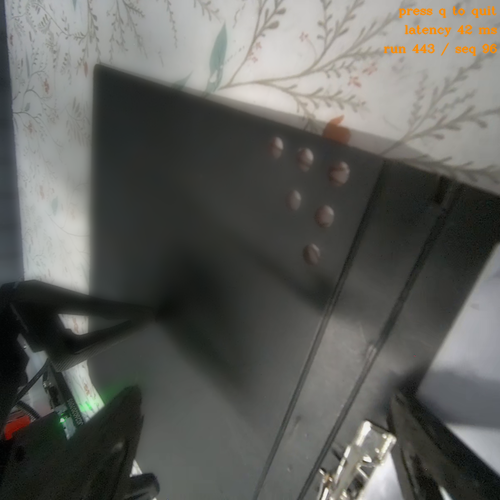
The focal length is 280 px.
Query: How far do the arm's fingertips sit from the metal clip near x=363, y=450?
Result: 0.042 m
